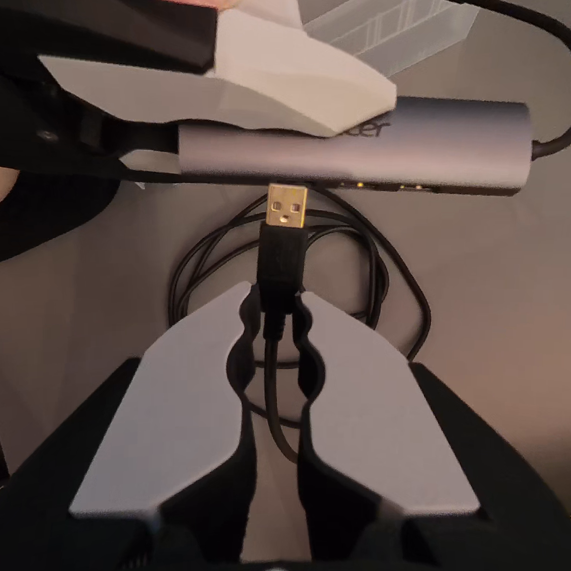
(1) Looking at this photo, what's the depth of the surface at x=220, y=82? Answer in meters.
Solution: 0.101 meters
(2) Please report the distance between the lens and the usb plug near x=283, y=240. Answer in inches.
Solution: 5.2 inches
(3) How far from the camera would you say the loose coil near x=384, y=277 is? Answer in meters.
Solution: 0.302 meters
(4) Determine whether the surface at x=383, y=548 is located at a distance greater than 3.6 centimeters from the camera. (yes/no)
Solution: yes
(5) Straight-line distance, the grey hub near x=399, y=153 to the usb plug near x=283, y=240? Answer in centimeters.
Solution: 4.4 centimeters
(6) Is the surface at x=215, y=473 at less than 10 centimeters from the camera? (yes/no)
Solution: yes
